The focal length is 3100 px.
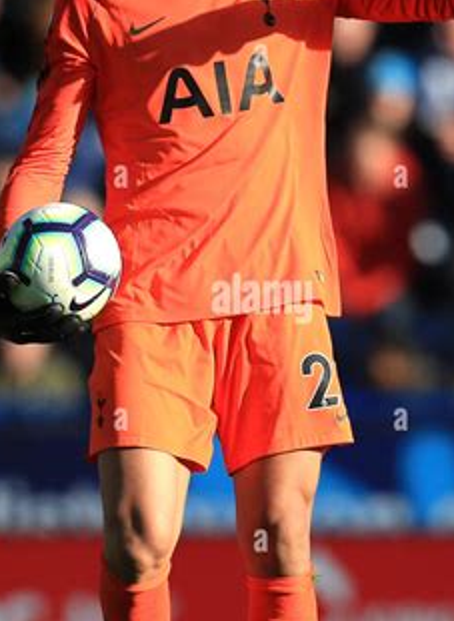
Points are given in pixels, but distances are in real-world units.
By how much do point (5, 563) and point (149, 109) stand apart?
729cm

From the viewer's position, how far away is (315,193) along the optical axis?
8283 millimetres

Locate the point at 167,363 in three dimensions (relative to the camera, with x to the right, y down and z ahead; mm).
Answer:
(-156, 138, 8072)

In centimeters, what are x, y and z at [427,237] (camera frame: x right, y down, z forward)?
(102, -37, 1573)

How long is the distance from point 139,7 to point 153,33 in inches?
3.4

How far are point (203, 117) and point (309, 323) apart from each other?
61cm

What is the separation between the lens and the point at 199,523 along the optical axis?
15.3 meters

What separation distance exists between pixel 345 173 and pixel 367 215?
0.26 meters

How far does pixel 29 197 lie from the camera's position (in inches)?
321

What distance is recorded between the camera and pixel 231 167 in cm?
815

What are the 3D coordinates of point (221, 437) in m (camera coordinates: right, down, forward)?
(-0.02, 0.34, 8.28)

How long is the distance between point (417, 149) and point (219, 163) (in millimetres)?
7899

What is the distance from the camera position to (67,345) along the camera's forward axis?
1575 cm

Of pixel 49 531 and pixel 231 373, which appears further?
pixel 49 531

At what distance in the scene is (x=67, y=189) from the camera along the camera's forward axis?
52.0 ft

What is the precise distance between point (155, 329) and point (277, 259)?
0.37m

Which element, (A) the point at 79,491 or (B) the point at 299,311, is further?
(A) the point at 79,491

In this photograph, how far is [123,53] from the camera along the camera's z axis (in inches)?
321

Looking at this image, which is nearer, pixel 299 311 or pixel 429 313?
pixel 299 311

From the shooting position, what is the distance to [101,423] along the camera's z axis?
26.4 feet

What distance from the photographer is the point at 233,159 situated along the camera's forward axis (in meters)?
8.15
